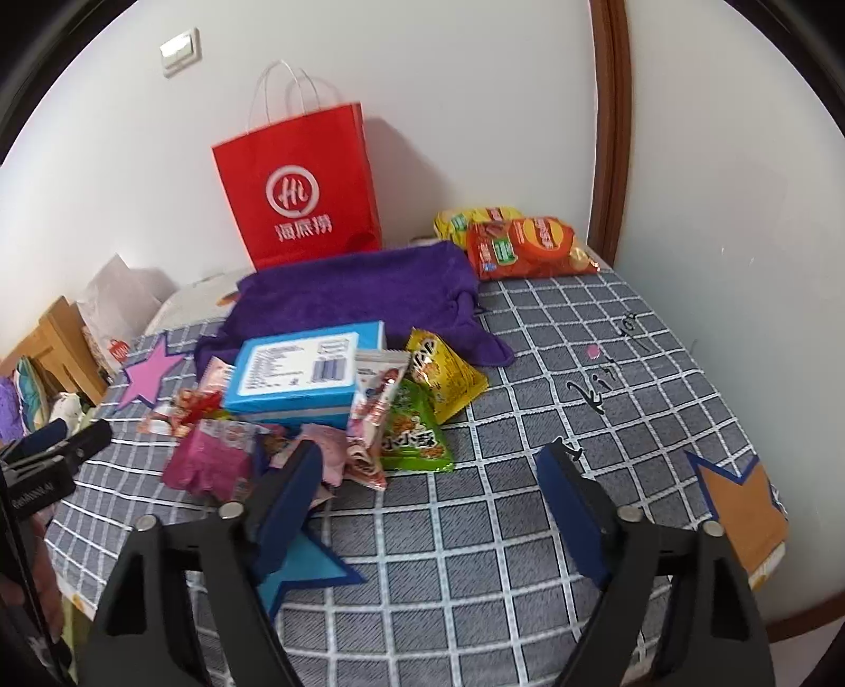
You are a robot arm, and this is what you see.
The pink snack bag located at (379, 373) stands 9.1 cm high.
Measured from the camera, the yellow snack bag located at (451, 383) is 29.4 cm away.
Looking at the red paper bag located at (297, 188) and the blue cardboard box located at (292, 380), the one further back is the red paper bag.
